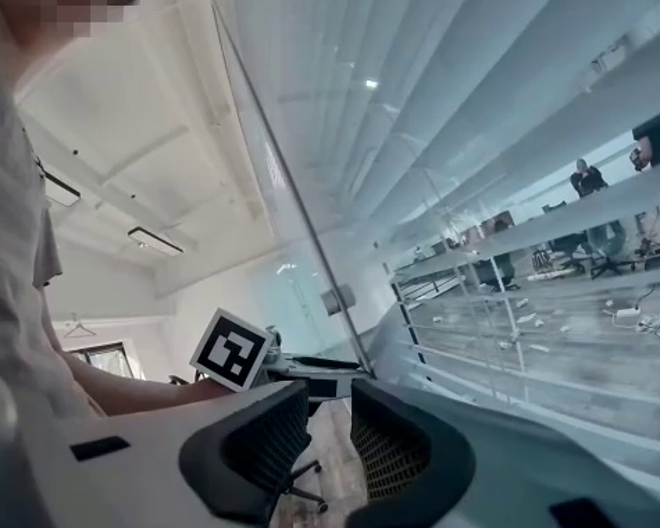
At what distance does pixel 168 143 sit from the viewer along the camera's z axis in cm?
198.5

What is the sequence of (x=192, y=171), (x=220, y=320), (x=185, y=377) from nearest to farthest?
(x=220, y=320) → (x=192, y=171) → (x=185, y=377)

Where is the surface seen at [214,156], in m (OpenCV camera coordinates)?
(-1.517, -1.440, 2.441)

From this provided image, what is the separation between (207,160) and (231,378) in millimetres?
3134

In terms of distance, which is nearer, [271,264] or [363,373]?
[363,373]

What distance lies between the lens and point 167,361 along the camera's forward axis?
365.5cm

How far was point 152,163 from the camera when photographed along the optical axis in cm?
207.9

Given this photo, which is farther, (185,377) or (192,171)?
(185,377)

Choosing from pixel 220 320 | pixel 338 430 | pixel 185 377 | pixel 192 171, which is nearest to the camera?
pixel 220 320

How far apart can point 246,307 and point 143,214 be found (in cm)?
261.9

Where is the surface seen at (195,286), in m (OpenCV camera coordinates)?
(-3.024, 0.483, 4.235)

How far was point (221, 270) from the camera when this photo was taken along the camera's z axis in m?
4.41

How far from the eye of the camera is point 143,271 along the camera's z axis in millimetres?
3861

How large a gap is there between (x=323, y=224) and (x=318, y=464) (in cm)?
187.1

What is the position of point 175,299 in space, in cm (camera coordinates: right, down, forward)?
(-350.3, 76.1, 411.2)

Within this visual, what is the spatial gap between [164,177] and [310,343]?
3904 mm

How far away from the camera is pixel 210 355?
0.18m

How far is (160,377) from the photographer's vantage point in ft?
10.61

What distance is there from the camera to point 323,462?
1271 millimetres

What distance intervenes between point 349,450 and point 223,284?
4.06 m

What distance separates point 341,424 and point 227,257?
4.07m

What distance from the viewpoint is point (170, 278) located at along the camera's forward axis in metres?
4.21

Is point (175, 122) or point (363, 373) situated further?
point (175, 122)
